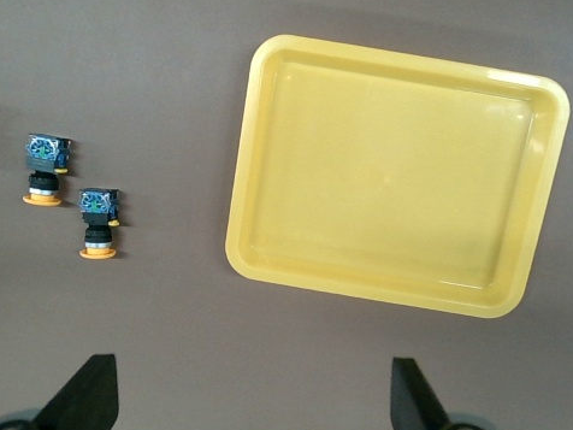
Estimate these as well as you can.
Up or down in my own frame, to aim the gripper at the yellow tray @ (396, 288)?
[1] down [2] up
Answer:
[1] down
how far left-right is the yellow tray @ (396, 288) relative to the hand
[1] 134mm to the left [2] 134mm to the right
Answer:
[2] 134mm to the right
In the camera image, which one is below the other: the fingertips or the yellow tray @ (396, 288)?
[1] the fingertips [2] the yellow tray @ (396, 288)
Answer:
[1] the fingertips
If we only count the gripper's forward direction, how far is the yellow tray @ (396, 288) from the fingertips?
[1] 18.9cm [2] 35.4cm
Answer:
[2] 35.4cm
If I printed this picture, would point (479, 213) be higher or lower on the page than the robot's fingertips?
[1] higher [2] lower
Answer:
[1] higher
